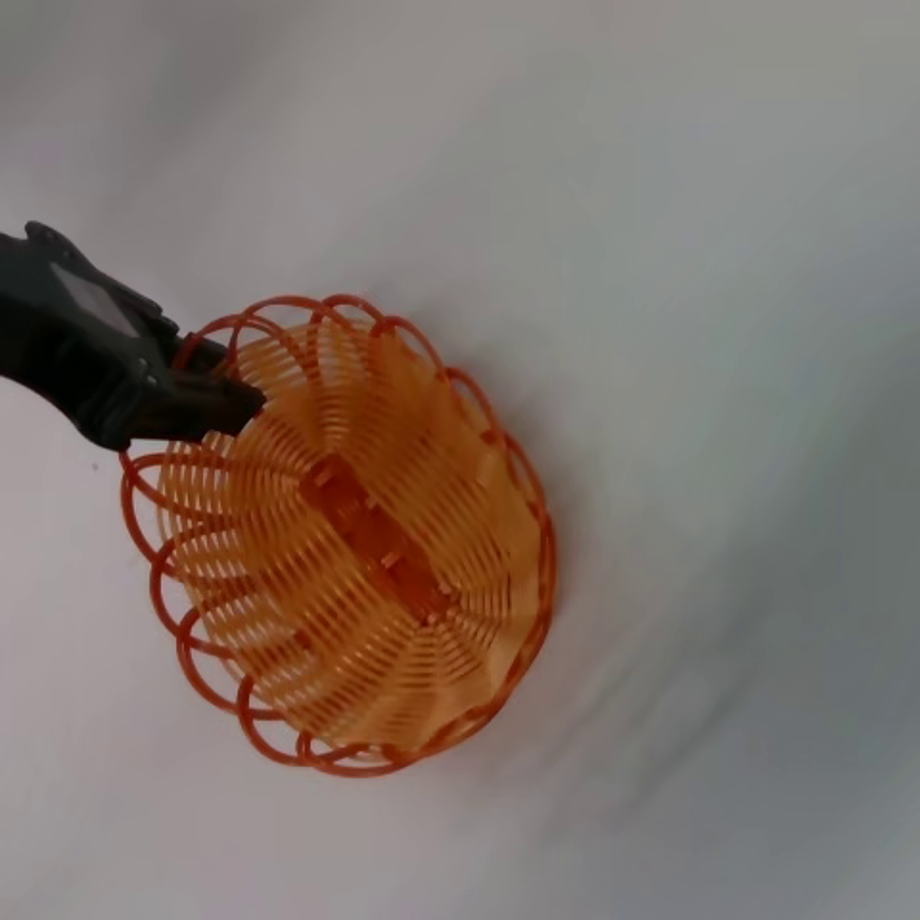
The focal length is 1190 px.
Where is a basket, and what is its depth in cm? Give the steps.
Location: (355, 547)
Opposite edges: (158, 618), (517, 445)
Apparent span = sqrt((517 - 158)^2 + (618 - 445)^2) = 399 px
True span: about 11.7 cm
Distance from the camera = focal length * true span / apparent span = 1190 * 11.7 / 399 = 34.9 cm
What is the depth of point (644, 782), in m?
0.330
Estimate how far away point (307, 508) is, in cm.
31.9
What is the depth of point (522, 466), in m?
0.346
